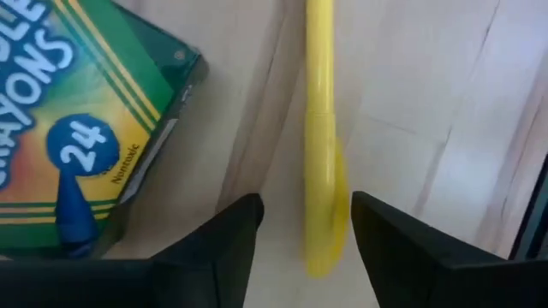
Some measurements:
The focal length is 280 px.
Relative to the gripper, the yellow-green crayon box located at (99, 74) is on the left.
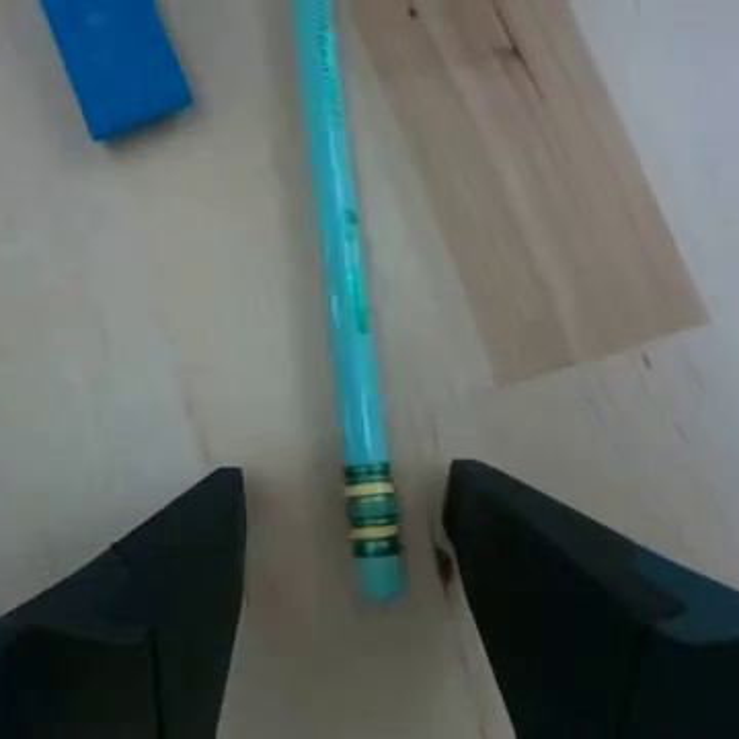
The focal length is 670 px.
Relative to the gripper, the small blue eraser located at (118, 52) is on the left.
